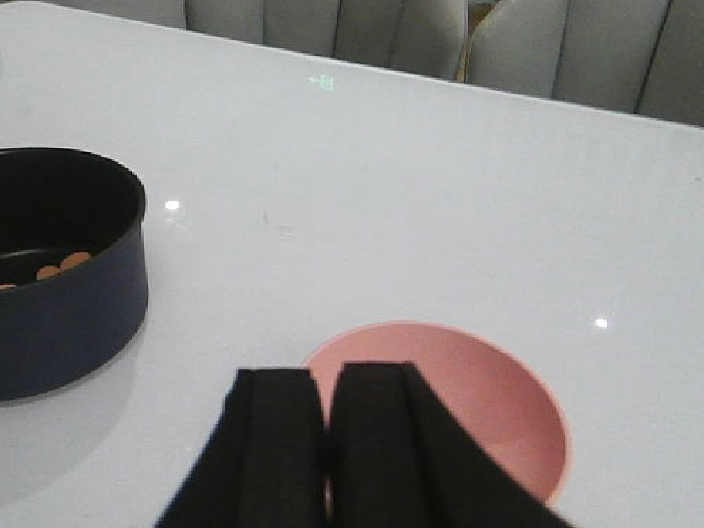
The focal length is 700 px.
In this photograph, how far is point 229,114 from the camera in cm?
75.8

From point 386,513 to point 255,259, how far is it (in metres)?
0.462

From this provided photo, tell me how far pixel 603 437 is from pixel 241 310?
24.0 centimetres

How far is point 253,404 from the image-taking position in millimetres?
98

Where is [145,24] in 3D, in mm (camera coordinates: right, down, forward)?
(-301, -349, 994)

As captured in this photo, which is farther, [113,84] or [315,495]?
[113,84]

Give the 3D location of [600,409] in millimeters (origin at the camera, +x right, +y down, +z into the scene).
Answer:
(148, 86, 435)

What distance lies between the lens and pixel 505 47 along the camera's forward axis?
1.020 meters

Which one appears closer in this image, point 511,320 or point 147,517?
point 147,517

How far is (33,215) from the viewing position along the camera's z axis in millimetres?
503

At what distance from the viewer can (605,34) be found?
103.7 centimetres

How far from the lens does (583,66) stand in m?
1.055

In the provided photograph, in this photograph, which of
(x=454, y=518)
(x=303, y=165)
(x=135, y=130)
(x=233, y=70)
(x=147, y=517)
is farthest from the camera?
(x=233, y=70)

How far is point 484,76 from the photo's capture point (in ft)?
3.377

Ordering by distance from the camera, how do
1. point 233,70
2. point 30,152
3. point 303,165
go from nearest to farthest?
point 30,152 → point 303,165 → point 233,70

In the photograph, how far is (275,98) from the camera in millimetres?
798

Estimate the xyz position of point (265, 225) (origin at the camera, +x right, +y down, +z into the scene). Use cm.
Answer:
(-7.2, -3.2, 57.7)

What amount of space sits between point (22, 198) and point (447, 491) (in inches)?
19.16

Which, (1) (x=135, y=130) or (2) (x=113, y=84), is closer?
(1) (x=135, y=130)

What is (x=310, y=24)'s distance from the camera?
1.196 m

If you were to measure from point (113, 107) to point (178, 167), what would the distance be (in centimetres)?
16.7

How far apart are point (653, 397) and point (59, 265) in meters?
0.410

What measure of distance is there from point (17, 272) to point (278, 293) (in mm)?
189
